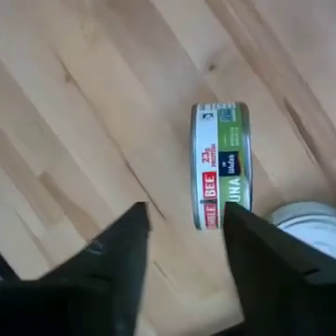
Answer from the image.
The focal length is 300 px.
Tell me the gap between the fingertips and the tuna tin at pixel (x=221, y=163). Use mm.

68mm

